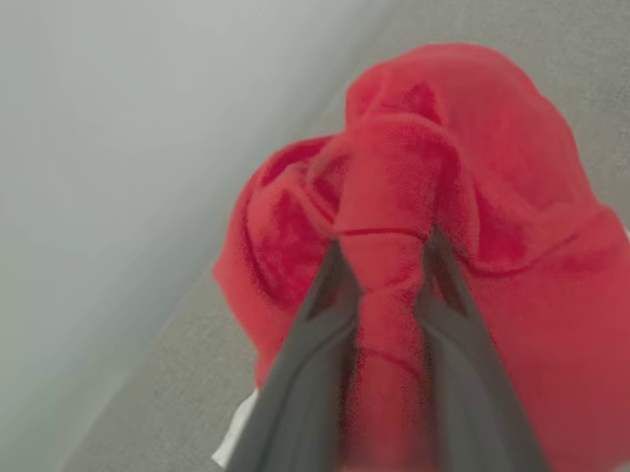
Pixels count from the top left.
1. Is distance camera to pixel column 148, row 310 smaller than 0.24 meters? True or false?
False.
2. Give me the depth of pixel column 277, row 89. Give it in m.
0.597 meters.
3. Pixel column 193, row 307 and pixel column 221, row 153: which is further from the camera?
Pixel column 221, row 153.
